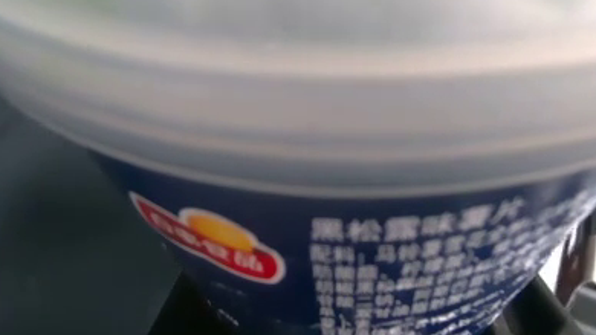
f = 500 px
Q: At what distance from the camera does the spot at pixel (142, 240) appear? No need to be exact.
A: 309 millimetres.
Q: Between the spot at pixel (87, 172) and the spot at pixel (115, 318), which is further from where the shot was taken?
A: The spot at pixel (87, 172).
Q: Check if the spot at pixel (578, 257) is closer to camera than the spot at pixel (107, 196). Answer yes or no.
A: No.
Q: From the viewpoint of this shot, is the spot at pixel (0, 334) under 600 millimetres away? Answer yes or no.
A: Yes.
